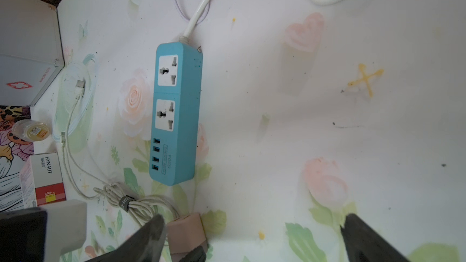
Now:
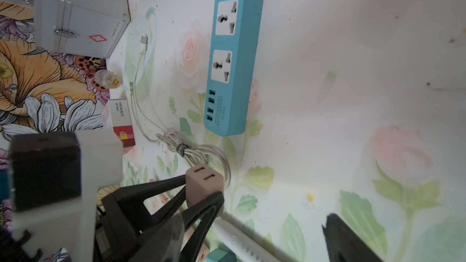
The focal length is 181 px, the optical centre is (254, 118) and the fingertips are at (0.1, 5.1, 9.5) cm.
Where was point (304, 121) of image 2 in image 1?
[248, 160]
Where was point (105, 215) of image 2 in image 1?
out of view
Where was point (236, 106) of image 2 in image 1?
[183, 153]
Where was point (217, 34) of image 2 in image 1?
[159, 84]
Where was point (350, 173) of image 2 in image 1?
[291, 205]
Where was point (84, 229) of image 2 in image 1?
out of view
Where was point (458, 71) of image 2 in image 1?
[350, 113]
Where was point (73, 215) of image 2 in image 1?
out of view
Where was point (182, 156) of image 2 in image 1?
[127, 211]
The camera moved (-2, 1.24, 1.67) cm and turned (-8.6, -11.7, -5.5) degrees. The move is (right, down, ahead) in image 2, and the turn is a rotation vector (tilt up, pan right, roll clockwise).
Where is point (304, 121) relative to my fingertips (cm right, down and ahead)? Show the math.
Same point in image 1: (248, 160)
Lens distortion: small
With the camera's turn undone = (248, 160) rotated by (8.6, 11.7, 5.5) degrees = (282, 133)
Parallax in x = 282 - 304 = -22 px
Pixels from centre = 282 - 254 = 28 px
Depth = (focal length · move right - pixels from centre · move ahead) / parallax = (181 · (-2) - 28 · 1.67) / (-22) = (-362 - 46.76) / (-22) = -408.76 / (-22) = 18.6 cm
Right of the camera = (x - centre x) · depth / focal length = (304 - 254) · 18.6 / 181 = 5.1 cm
Down from the camera = (y - centre y) · depth / focal length = (121 - 118) · 18.6 / 181 = 0.3 cm
Offset = (right, down, depth) - fingertips = (5.1, 0.3, 18.6) - (0.1, 5.1, 9.5) = (5.0, -4.8, 9.1) cm
If I closed now, would that point be between the fingertips? no
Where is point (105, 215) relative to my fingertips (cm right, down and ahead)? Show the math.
Same point in image 1: out of view, so can't triangulate
Depth ≈ 16.0 cm
Right of the camera ≈ -13.2 cm
Down from the camera ≈ 8.0 cm
Offset = (right, down, depth) - fingertips = (-13.2, 8.0, 16.0) - (0.1, 5.1, 9.5) = (-13.3, 2.9, 6.5) cm
If I closed now, would that point be between the fingertips? no
